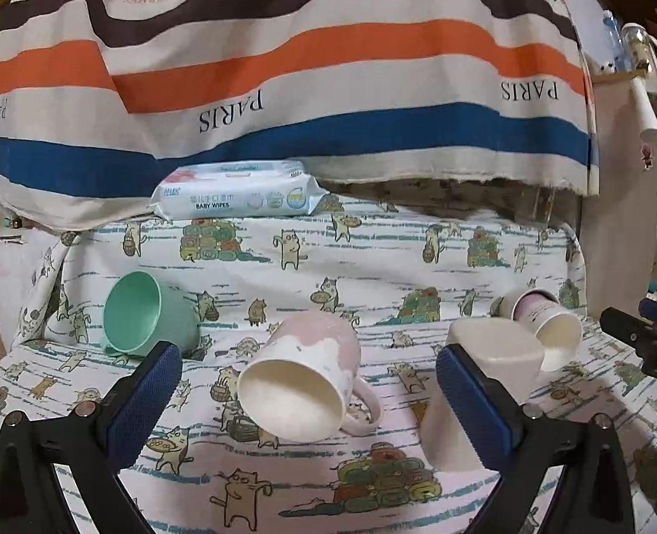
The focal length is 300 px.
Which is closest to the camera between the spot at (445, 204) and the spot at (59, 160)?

The spot at (59, 160) is nearer the lens.

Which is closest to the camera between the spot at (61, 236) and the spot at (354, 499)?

The spot at (354, 499) is nearer the lens.

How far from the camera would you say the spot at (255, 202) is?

The depth is 34.6 cm.

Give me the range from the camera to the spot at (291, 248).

36.9 cm.

